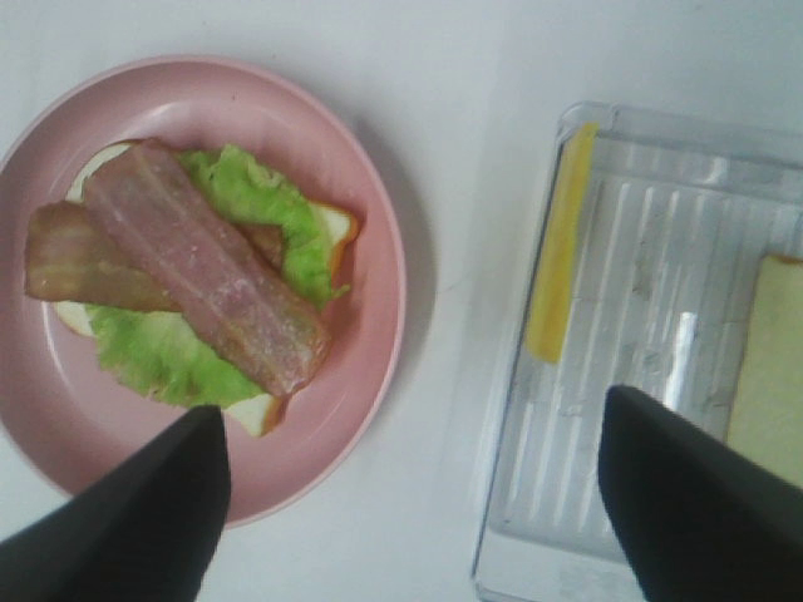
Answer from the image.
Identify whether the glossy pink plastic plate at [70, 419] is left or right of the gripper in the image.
left
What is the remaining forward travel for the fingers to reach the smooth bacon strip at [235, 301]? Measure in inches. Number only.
6
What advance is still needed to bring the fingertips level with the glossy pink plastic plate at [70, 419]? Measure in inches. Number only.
6
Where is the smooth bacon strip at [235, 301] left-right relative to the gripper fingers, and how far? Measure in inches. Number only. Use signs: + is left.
3
